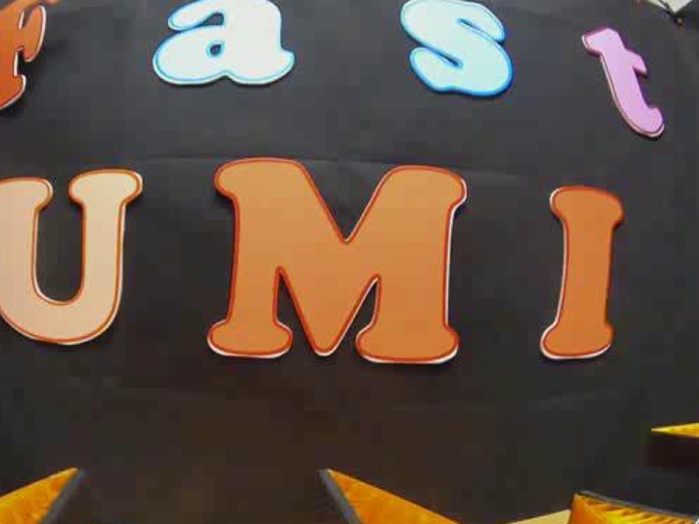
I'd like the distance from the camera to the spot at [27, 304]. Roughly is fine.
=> about 57 cm
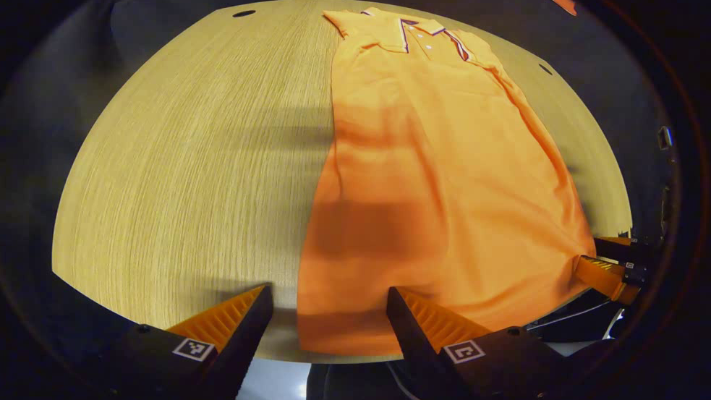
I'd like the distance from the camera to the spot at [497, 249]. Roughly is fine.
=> about 16 cm
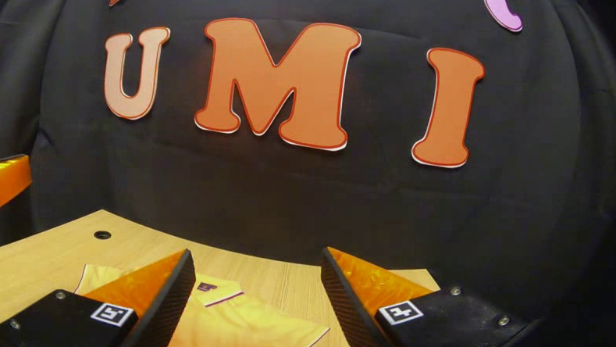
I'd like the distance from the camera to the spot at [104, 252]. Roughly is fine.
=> about 44 cm
